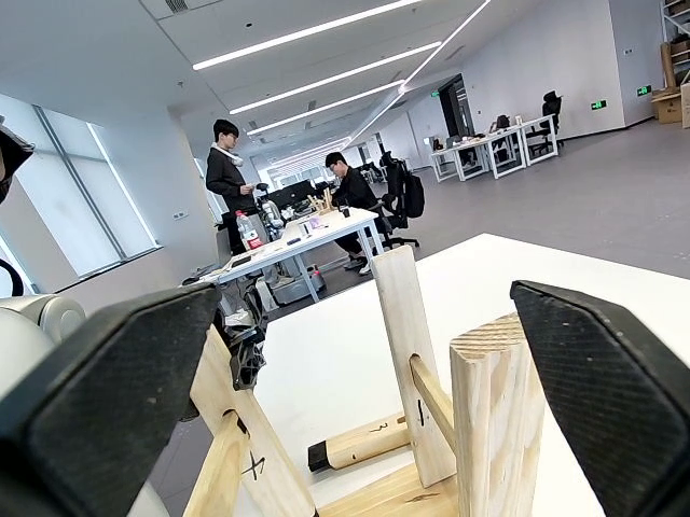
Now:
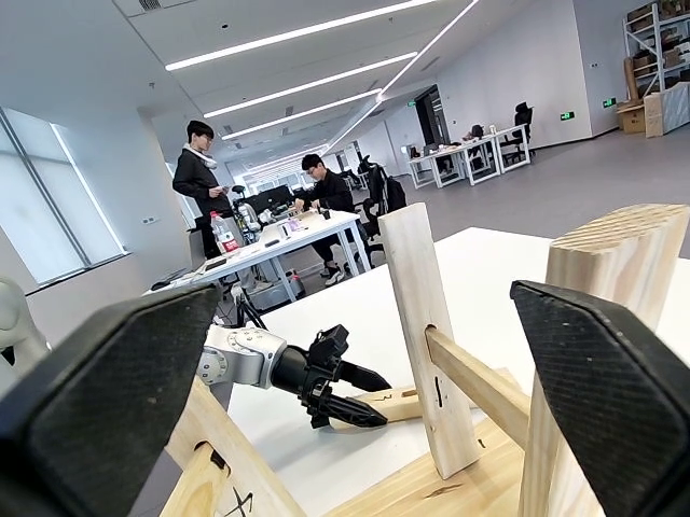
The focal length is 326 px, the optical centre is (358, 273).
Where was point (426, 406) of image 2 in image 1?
[410, 425]
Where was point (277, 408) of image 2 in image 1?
[291, 409]
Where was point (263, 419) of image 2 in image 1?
[278, 418]
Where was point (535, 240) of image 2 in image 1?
[542, 253]
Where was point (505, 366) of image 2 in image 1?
hidden
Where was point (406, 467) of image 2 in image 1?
[396, 472]
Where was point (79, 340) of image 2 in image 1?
on the gripper
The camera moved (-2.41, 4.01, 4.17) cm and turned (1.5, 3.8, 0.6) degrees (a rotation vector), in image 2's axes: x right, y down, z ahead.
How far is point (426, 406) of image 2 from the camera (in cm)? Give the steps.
In image 1: (410, 425)
Lens distortion: small
Corrected for the turn = (410, 425) rotated by (-1.5, -3.8, -0.6) degrees = (390, 434)
Disparity in x = 390 - 426 = -36 px
Pixels from centre = 390 - 358 = 32 px
Depth = (focal length × move right - pixels from centre × move ahead) / disparity = (326 × (-2.41) - 32 × 4.17) / (-36) = (-785.66 - 133.44) / (-36) = -919.1 / (-36) = 25.5 cm
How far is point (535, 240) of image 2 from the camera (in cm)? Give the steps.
In image 1: (542, 253)
Lens distortion: small
Corrected for the turn = (542, 253) rotated by (-1.5, -3.8, -0.6) degrees = (514, 260)
Disparity in x = 514 - 535 = -21 px
Pixels from centre = 514 - 358 = 156 px
Depth = (focal length × move right - pixels from centre × move ahead) / disparity = (326 × (-2.41) - 156 × 4.17) / (-21) = (-785.66 - 650.52) / (-21) = -1436.18 / (-21) = 68.4 cm
